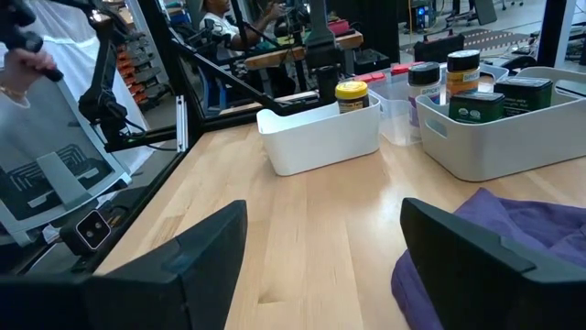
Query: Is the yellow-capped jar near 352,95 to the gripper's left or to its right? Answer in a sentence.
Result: Compared with the jaws, the yellow-capped jar near 352,95 is off to the right.
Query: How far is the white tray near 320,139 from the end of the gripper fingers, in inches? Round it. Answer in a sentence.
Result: The distance from the fingertips to the white tray near 320,139 is 14 inches.
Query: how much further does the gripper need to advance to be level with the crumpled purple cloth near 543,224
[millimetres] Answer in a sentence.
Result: Ignoring sideways offset, the crumpled purple cloth near 543,224 is ahead of the fingertips along the gripper's pointing direction by 149 millimetres.
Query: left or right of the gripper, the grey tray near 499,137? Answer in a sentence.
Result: To center on the grey tray near 499,137, the arm must translate right.
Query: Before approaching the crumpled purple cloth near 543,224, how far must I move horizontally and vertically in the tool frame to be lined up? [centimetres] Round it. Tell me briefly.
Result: Shift 23 centimetres to the right and 10 centimetres down.
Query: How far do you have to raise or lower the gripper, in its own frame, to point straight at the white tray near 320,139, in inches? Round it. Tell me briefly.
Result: Shift 3 inches down.
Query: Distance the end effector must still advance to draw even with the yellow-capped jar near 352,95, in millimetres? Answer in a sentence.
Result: Looking down the gripper's axis, the fingertips are behind the yellow-capped jar near 352,95 by 363 millimetres.
